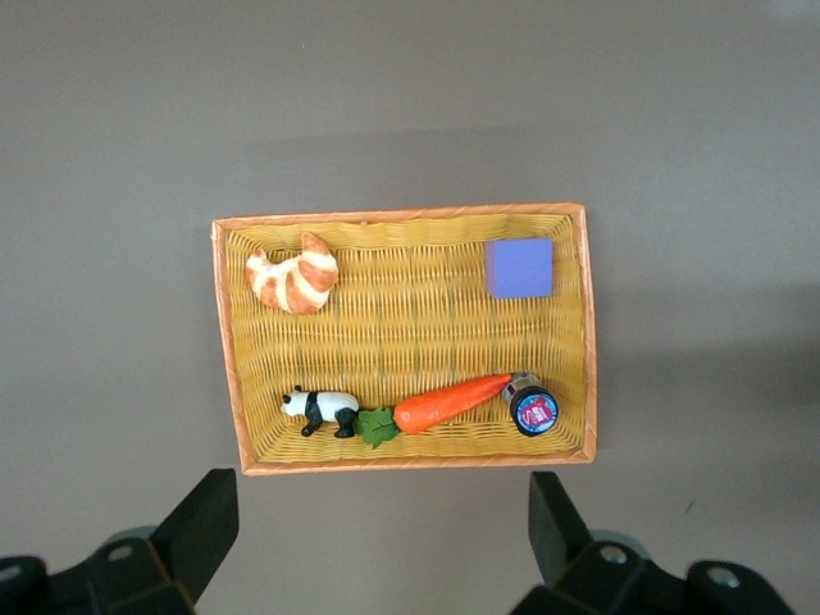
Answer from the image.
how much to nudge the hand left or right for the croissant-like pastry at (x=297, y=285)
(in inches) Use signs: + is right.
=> -4.6
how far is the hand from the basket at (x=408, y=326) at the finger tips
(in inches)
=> 16.8
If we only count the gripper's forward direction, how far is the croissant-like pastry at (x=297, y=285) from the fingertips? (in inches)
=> 15.0
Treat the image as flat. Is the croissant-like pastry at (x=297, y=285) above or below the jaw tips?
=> above
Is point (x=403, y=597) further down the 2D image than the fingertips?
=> yes
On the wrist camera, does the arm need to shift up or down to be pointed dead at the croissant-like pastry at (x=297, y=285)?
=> up
